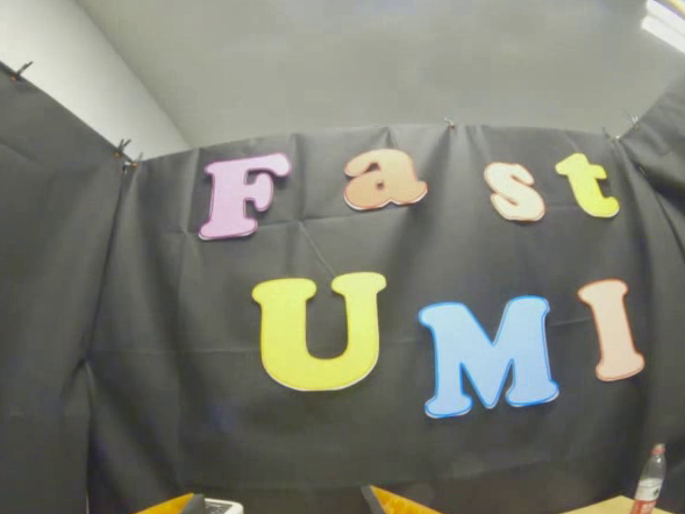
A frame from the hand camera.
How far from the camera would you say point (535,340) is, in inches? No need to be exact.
About 35 in.

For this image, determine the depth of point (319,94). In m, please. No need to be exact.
Estimated at 2.62 m.

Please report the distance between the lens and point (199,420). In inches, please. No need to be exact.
Around 33 in.

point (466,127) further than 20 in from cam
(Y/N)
Y.

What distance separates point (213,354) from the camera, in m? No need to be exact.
Somewhere near 0.92 m.

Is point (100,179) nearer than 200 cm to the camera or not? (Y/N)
Y.

